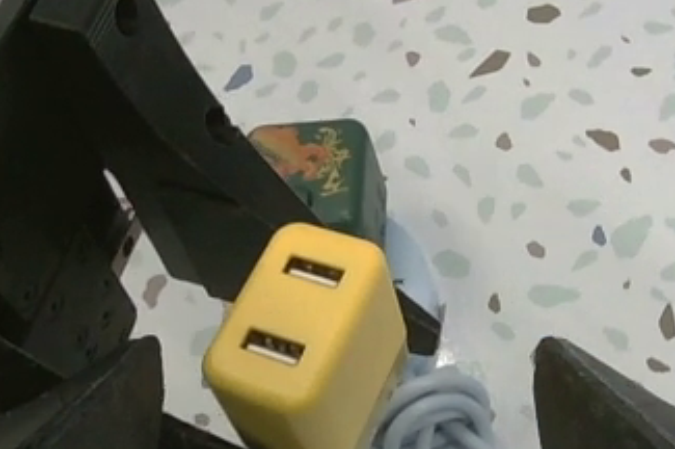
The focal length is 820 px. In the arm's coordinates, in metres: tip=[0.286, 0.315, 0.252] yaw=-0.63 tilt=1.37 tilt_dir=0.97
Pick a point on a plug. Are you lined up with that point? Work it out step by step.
Plug: at (306, 356)
Spot straight below the gripper: (351, 369)
Gap right in the picture ≈ -0.007 m
Gap up in the picture ≈ 0.001 m
Picture right, in the arm's axes = (cos(yaw), sin(yaw)) = (cos(-0.63), sin(-0.63)) = (0.808, -0.589)
Picture up, in the arm's axes = (-sin(yaw), cos(yaw)) = (0.589, 0.808)
Move = gap right × picture right + gap up × picture up = -0.007 × (0.808, -0.589) + 0.001 × (0.589, 0.808) = (-0.005, 0.005) m
Goal = tip + move = (0.286, 0.315) + (-0.005, 0.005) = (0.281, 0.320) m
Length of the move = √((-0.005)² + 0.005²) = 0.007 m
Lined up (within 0.02 m)? 0.007 < 0.02, so yes
